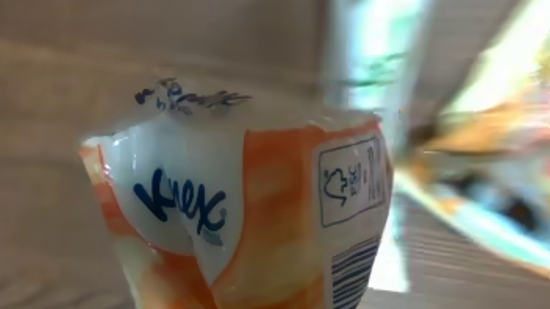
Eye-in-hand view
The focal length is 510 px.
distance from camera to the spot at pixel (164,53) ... 28.7 centimetres
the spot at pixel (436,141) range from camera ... 26.6 centimetres
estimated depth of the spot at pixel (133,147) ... 9.2 centimetres
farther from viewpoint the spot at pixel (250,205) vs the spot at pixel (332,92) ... the spot at pixel (332,92)
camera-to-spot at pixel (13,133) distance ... 31.2 centimetres
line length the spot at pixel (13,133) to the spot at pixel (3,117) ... 1.1 centimetres
